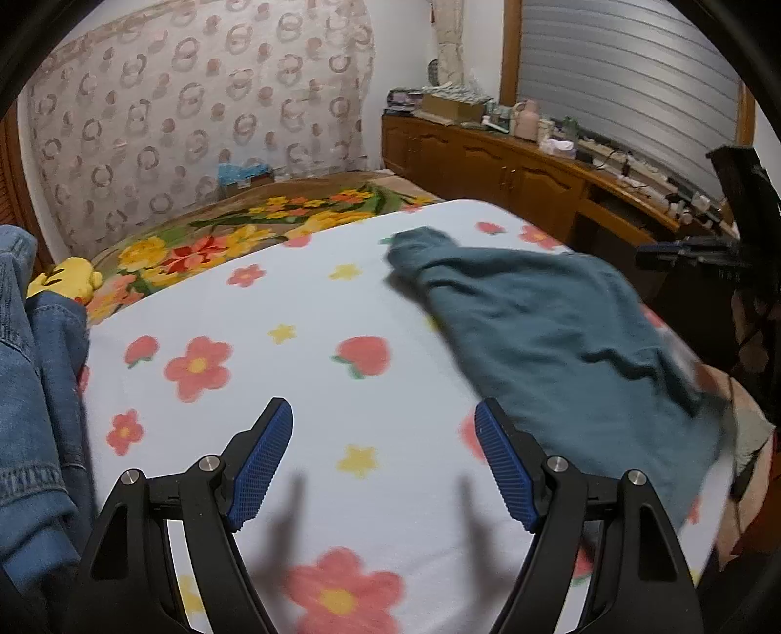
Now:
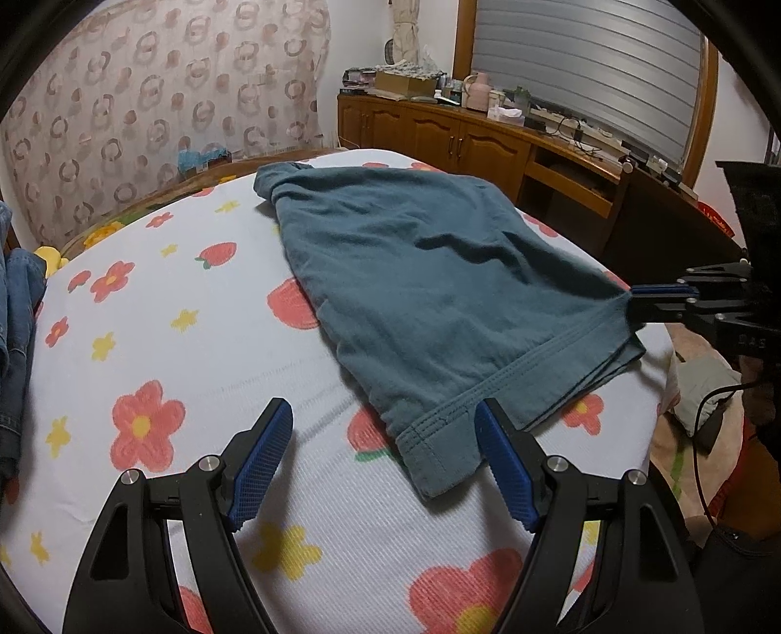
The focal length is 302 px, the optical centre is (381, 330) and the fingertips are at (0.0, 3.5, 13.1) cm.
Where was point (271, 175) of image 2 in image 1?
[414, 248]
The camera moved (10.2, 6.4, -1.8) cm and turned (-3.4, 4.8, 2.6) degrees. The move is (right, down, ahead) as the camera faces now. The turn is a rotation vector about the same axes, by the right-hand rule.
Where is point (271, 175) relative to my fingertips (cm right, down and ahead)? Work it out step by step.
In image 1: (414, 248)
Lens distortion: too large to triangulate
Estimated depth ≈ 23.6 cm
Right of the camera ≈ -10.0 cm
Down from the camera ≈ -14.2 cm
From the fingertips = (right, down, depth) - fingertips = (-10.0, -14.2, 23.6) - (0.0, 3.5, 13.1) = (-10.0, -17.7, 10.5) cm
Between the fingers? no
